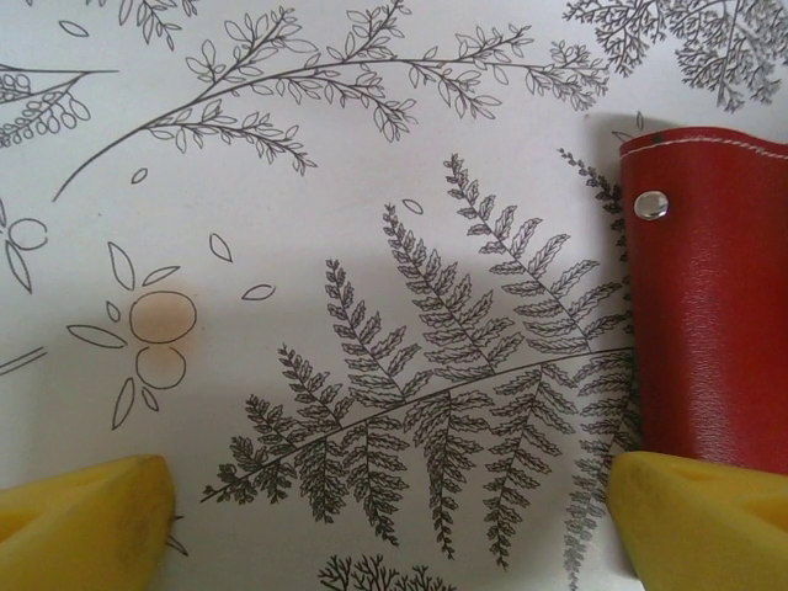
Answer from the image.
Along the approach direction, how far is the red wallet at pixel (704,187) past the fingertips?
approximately 3.2 cm
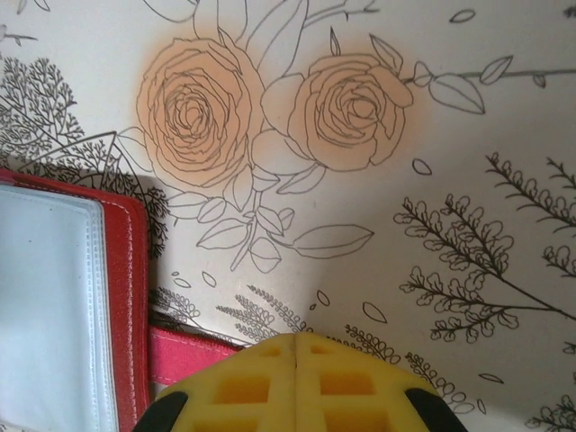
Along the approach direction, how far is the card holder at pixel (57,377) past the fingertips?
approximately 1.8 cm
